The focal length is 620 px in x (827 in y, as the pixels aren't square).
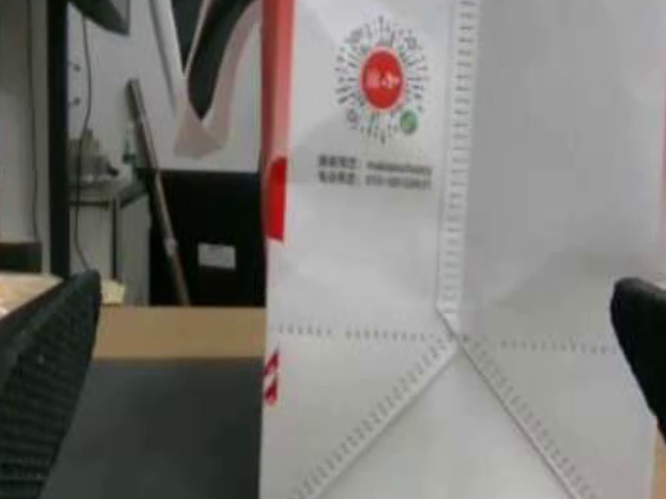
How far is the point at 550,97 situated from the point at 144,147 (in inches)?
101.15

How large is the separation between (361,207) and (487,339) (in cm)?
7.6

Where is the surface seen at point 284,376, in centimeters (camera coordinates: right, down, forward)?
(-2.3, 4.6, 29.7)

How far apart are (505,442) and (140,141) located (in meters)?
2.578

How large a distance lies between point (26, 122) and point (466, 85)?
111.7 cm

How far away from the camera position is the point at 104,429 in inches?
17.70

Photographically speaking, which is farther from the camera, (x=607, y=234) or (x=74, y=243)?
(x=74, y=243)

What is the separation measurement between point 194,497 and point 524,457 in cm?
18.9

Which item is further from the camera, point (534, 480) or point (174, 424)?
point (174, 424)

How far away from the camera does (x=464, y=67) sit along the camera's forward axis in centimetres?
29.3

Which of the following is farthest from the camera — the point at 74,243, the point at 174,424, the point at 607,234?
the point at 74,243

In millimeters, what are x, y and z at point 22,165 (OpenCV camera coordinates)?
(-602, -121, 1173)

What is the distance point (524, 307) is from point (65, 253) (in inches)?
52.44

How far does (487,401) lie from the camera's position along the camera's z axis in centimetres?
30.0

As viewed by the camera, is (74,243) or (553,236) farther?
(74,243)

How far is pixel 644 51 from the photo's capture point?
27.6 cm

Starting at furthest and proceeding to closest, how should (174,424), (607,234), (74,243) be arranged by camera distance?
(74,243), (174,424), (607,234)

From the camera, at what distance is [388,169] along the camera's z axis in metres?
0.294

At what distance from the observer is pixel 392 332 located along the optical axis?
298 millimetres

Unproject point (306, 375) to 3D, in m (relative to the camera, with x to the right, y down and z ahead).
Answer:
(-0.013, 0.046, 0.298)

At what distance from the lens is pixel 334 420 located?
0.299 m

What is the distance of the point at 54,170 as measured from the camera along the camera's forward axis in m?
1.369

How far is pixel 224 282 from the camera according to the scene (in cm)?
286.8
